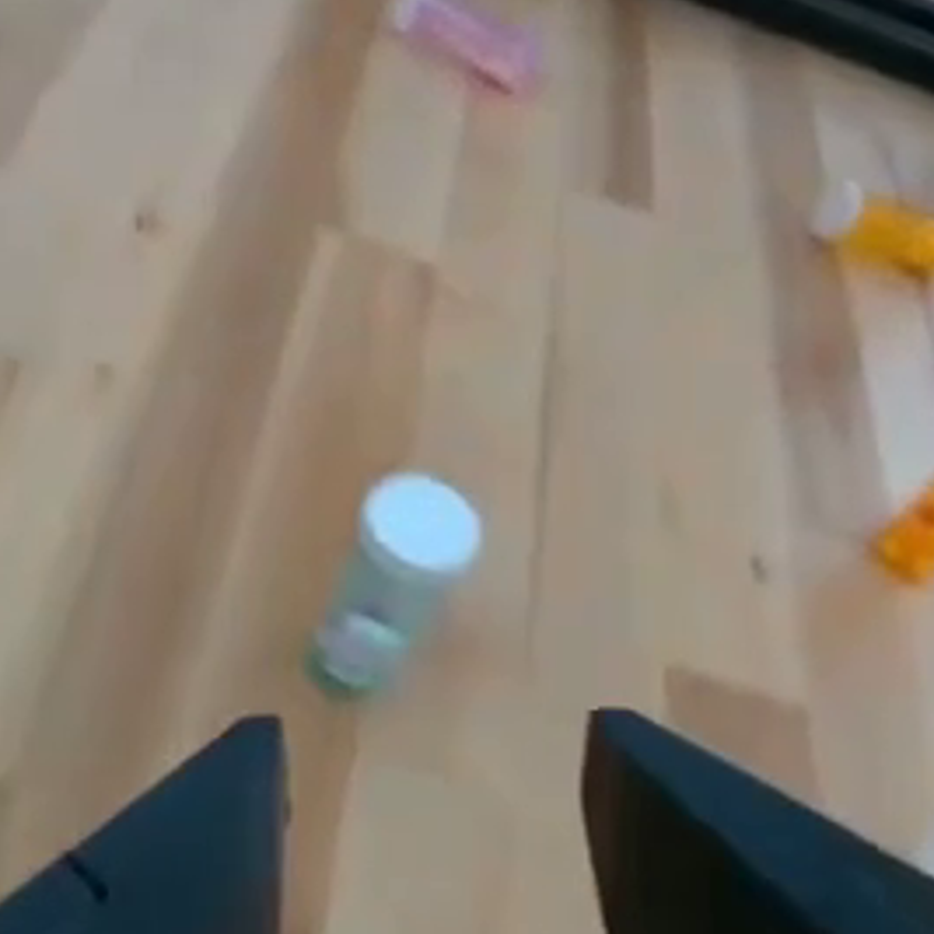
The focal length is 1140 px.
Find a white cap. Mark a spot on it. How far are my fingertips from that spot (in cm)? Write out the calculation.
Where the fingertips would meet: at (435, 765), depth ≈ 11.0 cm
White cap: at (414, 519), depth ≈ 25.4 cm
Forward = object depth - fingertip depth = 25.4 - 11.0 = 14.4 cm
Right of the fingertips ≈ 0.9 cm
Down from the fingertips ≈ -3.0 cm
Distance = √(forward² + right² + down²) = √(14.4² + 0.9² + (-3.0)²) = 14.7 cm
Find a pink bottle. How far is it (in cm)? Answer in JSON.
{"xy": [432, 15], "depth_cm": 50.9}
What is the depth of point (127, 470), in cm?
32.0
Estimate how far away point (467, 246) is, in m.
0.422
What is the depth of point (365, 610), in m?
0.266
